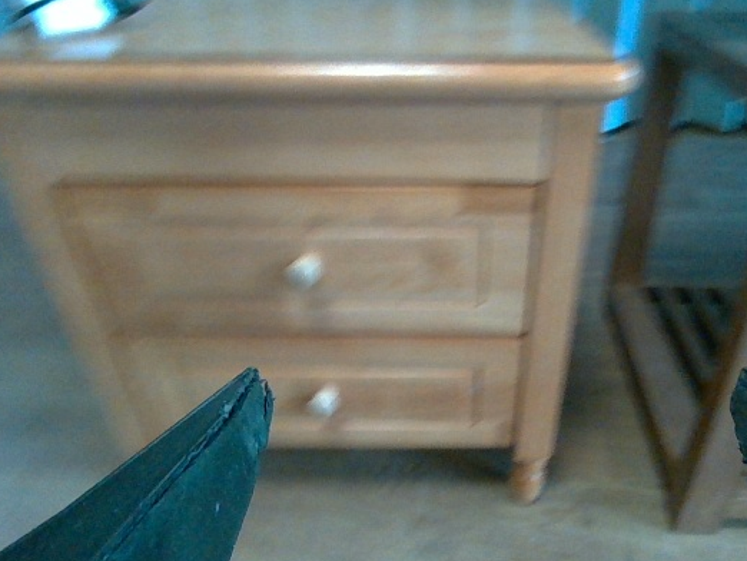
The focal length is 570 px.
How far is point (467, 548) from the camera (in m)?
0.595
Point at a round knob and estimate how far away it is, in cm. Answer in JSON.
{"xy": [305, 272], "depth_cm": 47.1}
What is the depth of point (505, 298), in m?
0.489
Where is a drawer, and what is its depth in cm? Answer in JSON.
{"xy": [182, 261], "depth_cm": 47.0}
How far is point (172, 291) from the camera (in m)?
0.488
